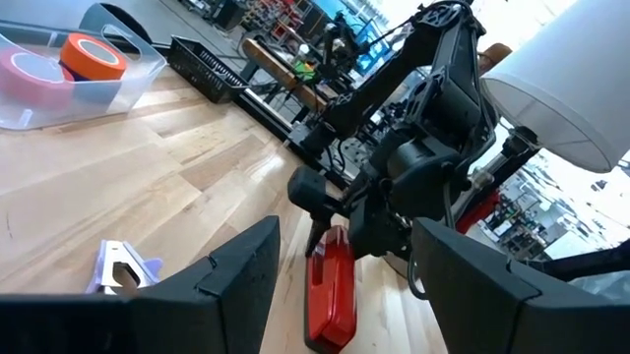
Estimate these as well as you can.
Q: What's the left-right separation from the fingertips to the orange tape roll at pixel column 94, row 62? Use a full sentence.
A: The lateral offset of the orange tape roll at pixel column 94, row 62 from the gripper fingertips is 26.2 centimeters left.
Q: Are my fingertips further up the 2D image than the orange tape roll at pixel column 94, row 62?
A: No.
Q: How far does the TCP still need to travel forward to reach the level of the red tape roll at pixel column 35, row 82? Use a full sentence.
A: Ignoring sideways offset, the red tape roll at pixel column 35, row 82 is ahead of the fingertips along the approach axis by 17.9 centimeters.
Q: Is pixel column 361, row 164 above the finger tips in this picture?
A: Yes.
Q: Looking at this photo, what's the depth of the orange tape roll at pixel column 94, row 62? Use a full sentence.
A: In camera coordinates, the orange tape roll at pixel column 94, row 62 has a depth of 35.5 centimeters.
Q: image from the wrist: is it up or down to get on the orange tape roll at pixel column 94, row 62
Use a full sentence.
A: In my own camera frame, to point at the orange tape roll at pixel column 94, row 62 I have to go up.
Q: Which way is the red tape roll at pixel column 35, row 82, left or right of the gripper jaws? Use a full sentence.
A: The red tape roll at pixel column 35, row 82 is positioned to the gripper's left.
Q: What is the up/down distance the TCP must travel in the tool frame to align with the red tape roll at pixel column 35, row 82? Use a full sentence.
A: In the tool frame, the up-or-down offset from the tool line to the red tape roll at pixel column 35, row 82 is 4.2 centimeters up.
